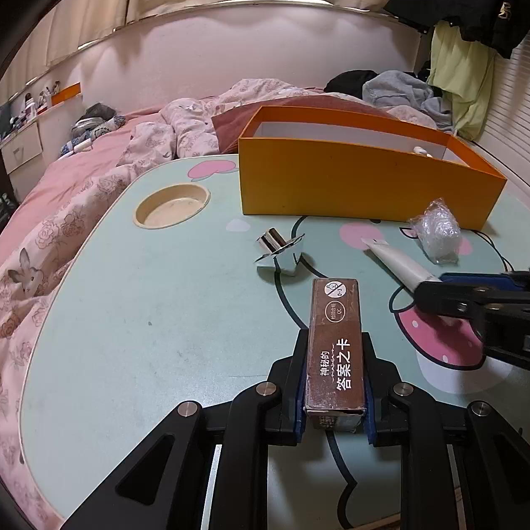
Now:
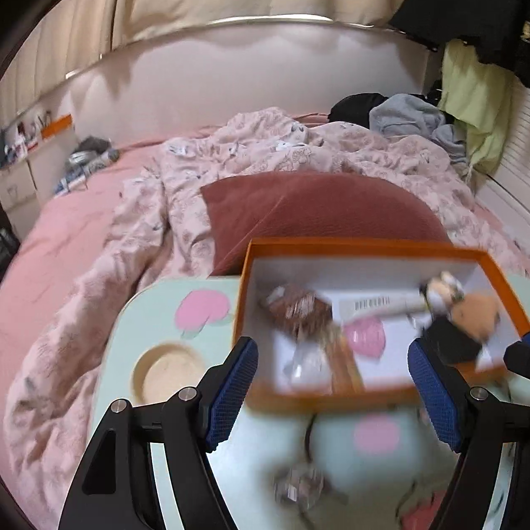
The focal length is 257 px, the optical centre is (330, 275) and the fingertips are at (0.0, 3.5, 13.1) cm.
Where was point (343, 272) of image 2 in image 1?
[333, 137]
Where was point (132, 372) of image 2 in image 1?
[138, 206]
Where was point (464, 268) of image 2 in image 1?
[434, 148]
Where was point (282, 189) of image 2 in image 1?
[286, 100]
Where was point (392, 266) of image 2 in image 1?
[373, 135]
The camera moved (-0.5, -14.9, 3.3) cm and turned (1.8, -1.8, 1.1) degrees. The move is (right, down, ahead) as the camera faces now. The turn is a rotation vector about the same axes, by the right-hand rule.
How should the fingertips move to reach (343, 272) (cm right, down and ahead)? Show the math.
In image 1: (333, 137)
Lens distortion: too large to triangulate
Depth ≈ 24.2 cm
Right of the camera = (x − centre x) × depth ÷ focal length = (343 − 330) × 24.2 ÷ 257 = 1.2 cm
Down from the camera = (y − centre y) × depth ÷ focal length = (272 − 275) × 24.2 ÷ 257 = -0.3 cm
From the fingertips = (right, down, depth) − fingertips = (1.2, -0.3, 24.2) − (0.0, 3.5, 13.1) = (1.2, -3.8, 11.1) cm
Between the fingers? no
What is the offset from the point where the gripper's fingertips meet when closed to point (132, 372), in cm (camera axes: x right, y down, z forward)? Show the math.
In image 1: (138, 206)
Lens distortion: too large to triangulate
Depth ≈ 17.1 cm
Right of the camera ≈ -18.2 cm
Down from the camera ≈ 8.9 cm
From the fingertips = (right, down, depth) − fingertips = (-18.2, 8.9, 17.1) − (0.0, 3.5, 13.1) = (-18.2, 5.4, 4.0) cm
Between the fingers? no
